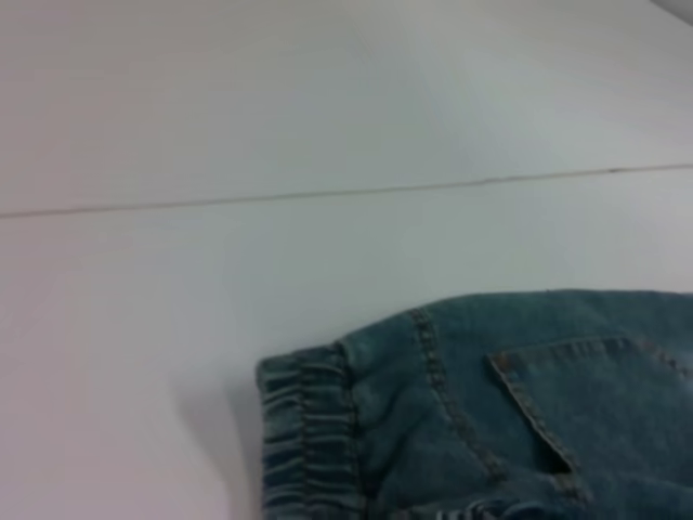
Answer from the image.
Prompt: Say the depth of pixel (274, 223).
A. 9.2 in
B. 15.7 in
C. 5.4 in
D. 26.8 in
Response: B

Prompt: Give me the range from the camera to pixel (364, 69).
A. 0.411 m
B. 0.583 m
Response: B

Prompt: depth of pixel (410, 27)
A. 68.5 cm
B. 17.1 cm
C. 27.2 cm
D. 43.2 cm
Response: A

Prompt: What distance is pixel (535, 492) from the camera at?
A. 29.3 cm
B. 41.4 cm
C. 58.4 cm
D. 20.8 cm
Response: A

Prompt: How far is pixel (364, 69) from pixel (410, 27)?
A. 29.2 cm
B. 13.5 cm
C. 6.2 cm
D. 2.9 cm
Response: B

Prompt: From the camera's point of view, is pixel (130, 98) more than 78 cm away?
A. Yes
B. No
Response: B

